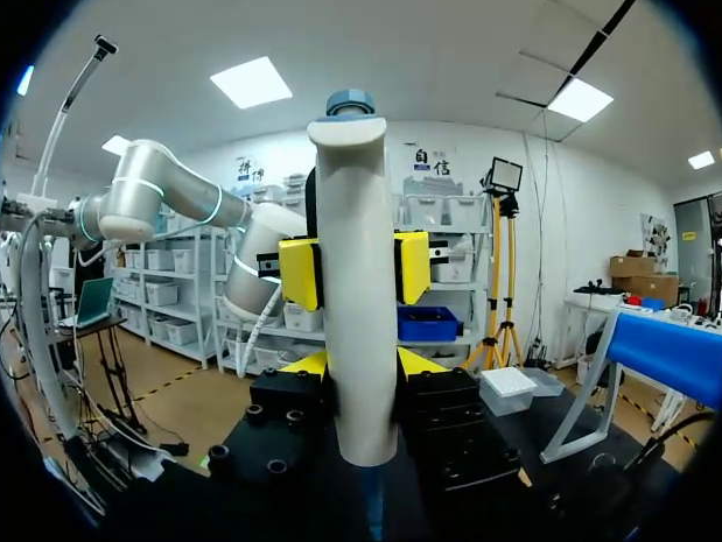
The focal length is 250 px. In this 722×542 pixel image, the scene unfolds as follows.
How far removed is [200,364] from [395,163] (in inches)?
115.00

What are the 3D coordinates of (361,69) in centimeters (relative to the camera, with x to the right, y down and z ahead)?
(-1.1, -161.0, 148.4)

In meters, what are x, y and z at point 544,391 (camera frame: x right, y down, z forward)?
(0.435, 0.296, 0.416)

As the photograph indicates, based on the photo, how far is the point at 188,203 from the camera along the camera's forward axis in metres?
0.415

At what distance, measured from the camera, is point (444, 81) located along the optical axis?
152.7 centimetres

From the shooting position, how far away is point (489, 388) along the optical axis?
47.1 cm

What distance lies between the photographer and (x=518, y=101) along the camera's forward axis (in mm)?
1557

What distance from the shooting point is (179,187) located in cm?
37.0

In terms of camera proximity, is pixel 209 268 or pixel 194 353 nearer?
pixel 194 353

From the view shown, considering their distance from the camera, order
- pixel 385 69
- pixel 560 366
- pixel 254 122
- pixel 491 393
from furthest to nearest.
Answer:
pixel 254 122, pixel 560 366, pixel 385 69, pixel 491 393

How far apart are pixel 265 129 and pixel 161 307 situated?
2.407 meters

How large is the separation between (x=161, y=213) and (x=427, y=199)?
130.51 inches

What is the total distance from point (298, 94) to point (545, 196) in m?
2.774

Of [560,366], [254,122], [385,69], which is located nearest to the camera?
[385,69]

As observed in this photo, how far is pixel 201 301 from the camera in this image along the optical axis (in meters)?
2.398

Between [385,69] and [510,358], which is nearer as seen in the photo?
[385,69]

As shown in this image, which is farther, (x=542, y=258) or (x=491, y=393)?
(x=542, y=258)

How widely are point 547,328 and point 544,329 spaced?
53mm

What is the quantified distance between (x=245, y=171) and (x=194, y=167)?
0.997m

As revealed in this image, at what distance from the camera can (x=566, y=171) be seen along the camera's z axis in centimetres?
201.3

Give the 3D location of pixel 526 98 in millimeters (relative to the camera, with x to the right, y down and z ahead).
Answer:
(1537, -1586, 1464)

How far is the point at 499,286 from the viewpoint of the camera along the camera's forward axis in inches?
82.58

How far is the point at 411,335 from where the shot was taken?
1679 mm
